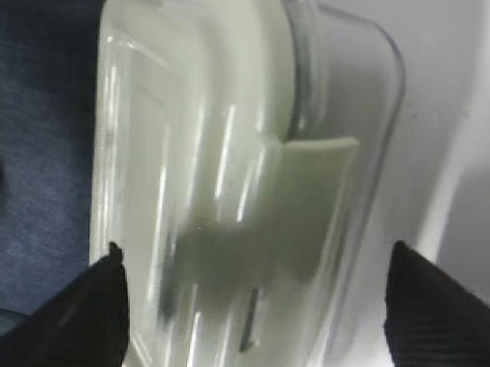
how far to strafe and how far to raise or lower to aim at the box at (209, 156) 0.010 metres left and 0.035 metres up.
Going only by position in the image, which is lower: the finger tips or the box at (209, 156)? The finger tips.
